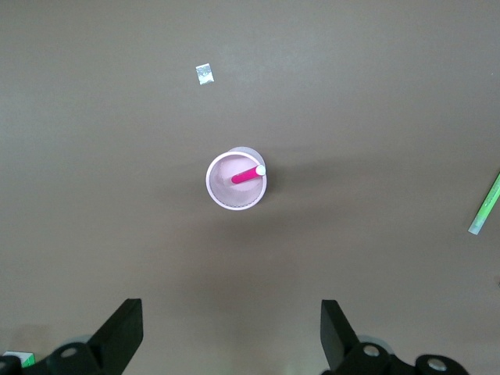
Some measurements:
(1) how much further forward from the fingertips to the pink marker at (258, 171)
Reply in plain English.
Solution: The forward distance from the fingertips along the approach axis to the pink marker at (258, 171) is 27.0 centimeters.
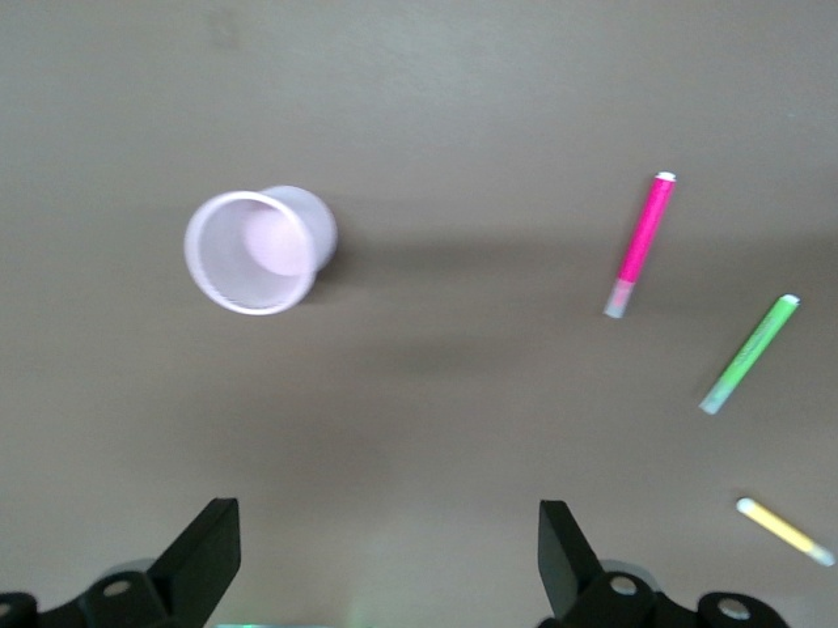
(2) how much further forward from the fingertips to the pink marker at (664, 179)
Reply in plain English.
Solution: The forward distance from the fingertips along the approach axis to the pink marker at (664, 179) is 27.3 centimeters.
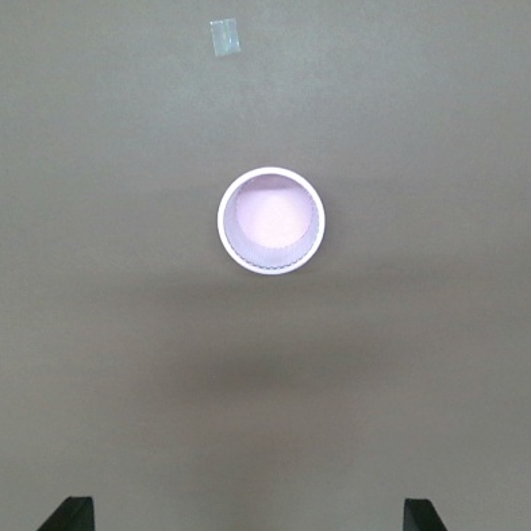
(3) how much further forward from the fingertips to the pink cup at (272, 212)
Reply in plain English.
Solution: The forward distance from the fingertips along the approach axis to the pink cup at (272, 212) is 37.2 centimeters.
